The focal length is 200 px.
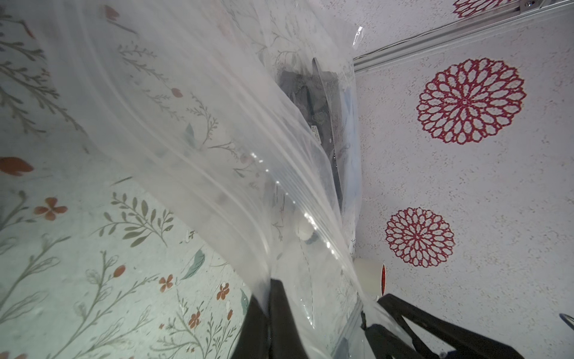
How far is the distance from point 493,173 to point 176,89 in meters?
0.730

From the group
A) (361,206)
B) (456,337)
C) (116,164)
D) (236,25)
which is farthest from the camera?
(361,206)

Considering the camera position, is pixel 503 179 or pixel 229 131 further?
pixel 503 179

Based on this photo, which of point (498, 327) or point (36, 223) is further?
point (498, 327)

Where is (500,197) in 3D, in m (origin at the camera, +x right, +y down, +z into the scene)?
(0.574, 0.046, 0.503)

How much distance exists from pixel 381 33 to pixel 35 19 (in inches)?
26.30

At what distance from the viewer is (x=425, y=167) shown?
59.5 cm

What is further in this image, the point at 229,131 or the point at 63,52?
the point at 229,131

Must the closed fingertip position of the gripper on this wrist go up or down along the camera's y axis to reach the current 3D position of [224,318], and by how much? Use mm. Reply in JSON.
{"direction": "down", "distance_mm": 82}

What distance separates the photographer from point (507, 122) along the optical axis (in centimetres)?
49.1

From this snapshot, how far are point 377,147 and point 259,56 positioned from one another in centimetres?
56.6

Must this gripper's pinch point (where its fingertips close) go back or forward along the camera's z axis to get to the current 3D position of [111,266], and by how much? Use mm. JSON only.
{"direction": "forward", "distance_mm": 37}

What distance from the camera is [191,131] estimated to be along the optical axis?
0.176 meters

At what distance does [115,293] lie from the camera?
134mm

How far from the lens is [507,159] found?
0.493 metres

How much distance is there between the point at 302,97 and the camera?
328 mm

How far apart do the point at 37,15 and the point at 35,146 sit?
0.217ft

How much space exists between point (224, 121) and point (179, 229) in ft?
0.340

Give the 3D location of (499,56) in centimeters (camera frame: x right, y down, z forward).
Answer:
(55.9, -28.0, 49.4)

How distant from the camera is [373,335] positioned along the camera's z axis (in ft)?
0.491

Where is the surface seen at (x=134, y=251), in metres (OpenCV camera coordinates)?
(-0.099, 0.049, 0.143)

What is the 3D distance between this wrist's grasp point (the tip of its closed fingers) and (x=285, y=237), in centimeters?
18.4

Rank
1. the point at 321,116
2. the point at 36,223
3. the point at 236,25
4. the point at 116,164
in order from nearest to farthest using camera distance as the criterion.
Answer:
the point at 36,223 → the point at 116,164 → the point at 236,25 → the point at 321,116

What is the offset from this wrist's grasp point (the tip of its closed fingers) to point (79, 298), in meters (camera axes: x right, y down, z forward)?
(-0.116, 0.018, 0.025)

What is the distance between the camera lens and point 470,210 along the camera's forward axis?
21.21 inches

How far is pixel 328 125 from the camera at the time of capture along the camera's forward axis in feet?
1.261

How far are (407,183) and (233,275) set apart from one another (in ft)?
2.050
